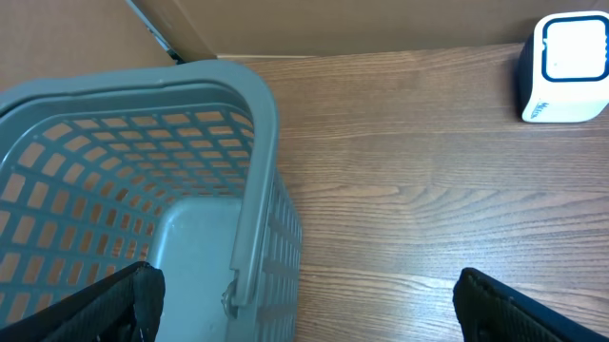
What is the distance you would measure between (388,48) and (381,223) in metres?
0.326

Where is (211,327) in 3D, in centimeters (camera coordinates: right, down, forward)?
(-13.1, 21.7, 42.9)

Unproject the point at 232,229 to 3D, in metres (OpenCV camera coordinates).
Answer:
(-0.110, 0.087, 0.469)

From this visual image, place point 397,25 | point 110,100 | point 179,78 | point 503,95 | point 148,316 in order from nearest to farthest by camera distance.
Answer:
point 148,316, point 179,78, point 110,100, point 503,95, point 397,25

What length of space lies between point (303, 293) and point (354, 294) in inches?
2.79

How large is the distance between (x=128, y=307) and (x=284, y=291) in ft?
0.825

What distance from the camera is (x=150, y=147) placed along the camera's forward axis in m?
0.349

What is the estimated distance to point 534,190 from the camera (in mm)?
411

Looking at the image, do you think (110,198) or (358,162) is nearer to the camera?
(110,198)

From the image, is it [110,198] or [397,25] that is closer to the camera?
[110,198]

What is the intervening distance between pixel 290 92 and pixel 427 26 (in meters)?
0.258

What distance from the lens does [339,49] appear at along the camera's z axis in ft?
1.990

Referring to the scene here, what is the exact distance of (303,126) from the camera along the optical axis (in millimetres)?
532

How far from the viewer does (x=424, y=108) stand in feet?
1.617

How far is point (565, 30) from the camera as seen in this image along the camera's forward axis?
0.394 metres

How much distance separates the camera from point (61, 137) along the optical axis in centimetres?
32.3

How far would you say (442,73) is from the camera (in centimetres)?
50.8

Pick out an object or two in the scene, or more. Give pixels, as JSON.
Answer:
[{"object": "grey mesh basket", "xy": [265, 142]}]
